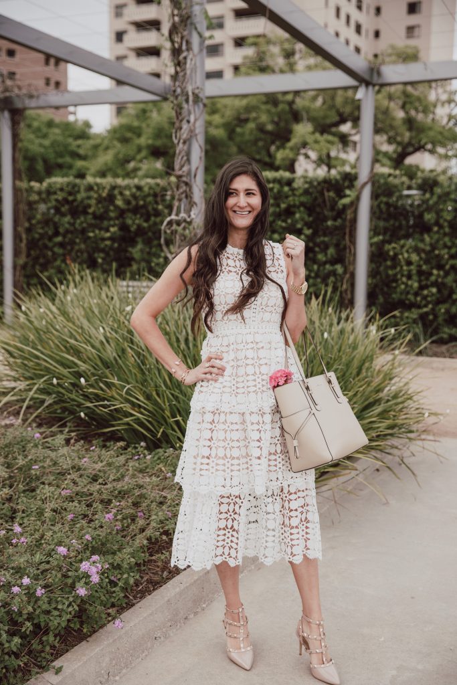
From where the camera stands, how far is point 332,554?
345 centimetres

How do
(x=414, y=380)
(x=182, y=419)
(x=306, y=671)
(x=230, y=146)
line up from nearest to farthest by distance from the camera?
(x=306, y=671), (x=182, y=419), (x=414, y=380), (x=230, y=146)

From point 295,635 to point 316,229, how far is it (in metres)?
7.35

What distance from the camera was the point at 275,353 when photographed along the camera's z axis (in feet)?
8.04

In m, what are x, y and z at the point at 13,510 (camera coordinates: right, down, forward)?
(-1.02, 0.80, 3.26)

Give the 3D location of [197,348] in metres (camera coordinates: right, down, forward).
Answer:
(-0.19, 0.04, 4.32)

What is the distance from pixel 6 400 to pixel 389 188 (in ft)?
20.6

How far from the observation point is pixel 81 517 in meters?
3.26

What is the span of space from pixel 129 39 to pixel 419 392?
2406 centimetres

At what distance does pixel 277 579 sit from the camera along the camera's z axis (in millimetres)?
3213

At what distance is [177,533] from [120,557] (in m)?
0.35

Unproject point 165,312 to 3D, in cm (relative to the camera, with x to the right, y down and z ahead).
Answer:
(-43, -21, 473)

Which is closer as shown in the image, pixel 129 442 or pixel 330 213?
pixel 129 442

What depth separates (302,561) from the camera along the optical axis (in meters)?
2.43

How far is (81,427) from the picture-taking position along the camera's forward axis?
466cm

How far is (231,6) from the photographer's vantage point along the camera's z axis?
36.4 meters

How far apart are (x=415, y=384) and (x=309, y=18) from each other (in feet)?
11.5

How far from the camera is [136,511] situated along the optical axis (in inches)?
129

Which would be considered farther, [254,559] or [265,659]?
[254,559]

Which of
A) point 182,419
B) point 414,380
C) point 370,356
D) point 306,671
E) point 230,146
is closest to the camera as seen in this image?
point 306,671

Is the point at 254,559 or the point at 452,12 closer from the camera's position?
the point at 254,559

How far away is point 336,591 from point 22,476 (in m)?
1.64

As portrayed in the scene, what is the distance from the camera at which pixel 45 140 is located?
33.1 m
